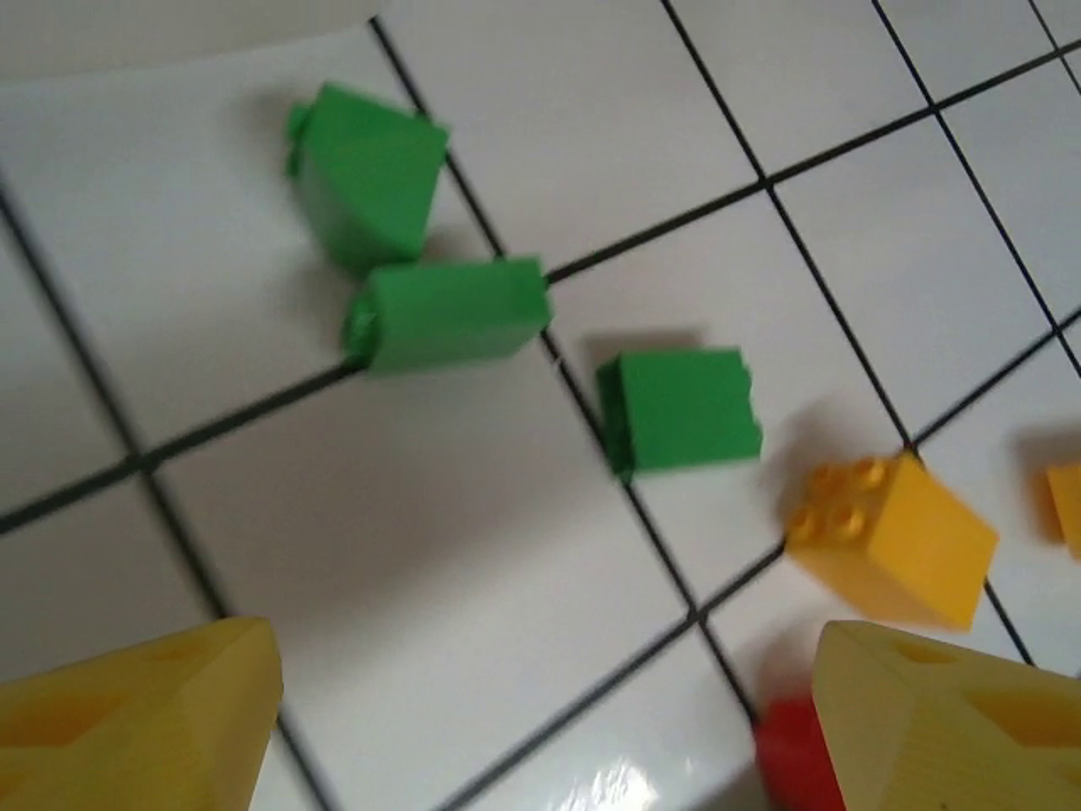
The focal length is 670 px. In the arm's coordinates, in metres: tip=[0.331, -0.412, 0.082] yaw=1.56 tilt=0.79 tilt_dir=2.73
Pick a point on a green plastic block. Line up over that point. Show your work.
Green plastic block: pixel (423, 316)
Where the gripper would land: (434, 624)
Offset right in the picture ~ -0.012 m
Offset up in the picture ~ 0.063 m
Picture right, in the arm's axes = (cos(yaw), sin(yaw)) = (cos(1.56), sin(1.56)) = (0.011, 1.000)
Picture up, in the arm's axes = (-sin(yaw), cos(yaw)) = (-1.000, 0.011)
Move = offset right * picture right + offset up * picture up = -0.012 * (0.011, 1.000) + 0.063 * (-1.000, 0.011) = (-0.063, -0.011) m
New position = tip + move = (0.331, -0.412) + (-0.063, -0.011) = (0.268, -0.423) m
Distance to move = sqrt((-0.063)**2 + (-0.011)**2) = 0.064 m
Lined up to begin with (within 0.02 m)? 0.064 >= 0.02, so no
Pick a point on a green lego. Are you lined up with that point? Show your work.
Green lego: pixel (673, 404)
Where the gripper would land: (434, 624)
Offset right in the picture ~ 0.056 m
Offset up in the picture ~ 0.055 m
Picture right, in the arm's axes = (cos(yaw), sin(yaw)) = (cos(1.56), sin(1.56)) = (0.011, 1.000)
Picture up, in the arm's axes = (-sin(yaw), cos(yaw)) = (-1.000, 0.011)
Move = offset right * picture right + offset up * picture up = 0.056 * (0.011, 1.000) + 0.055 * (-1.000, 0.011) = (-0.054, 0.057) m
New position = tip + move = (0.331, -0.412) + (-0.054, 0.057) = (0.277, -0.355) m
Distance to move = sqrt((-0.054)**2 + 0.057**2) = 0.079 m
Lined up (within 0.02 m)? 0.079 >= 0.02, so no
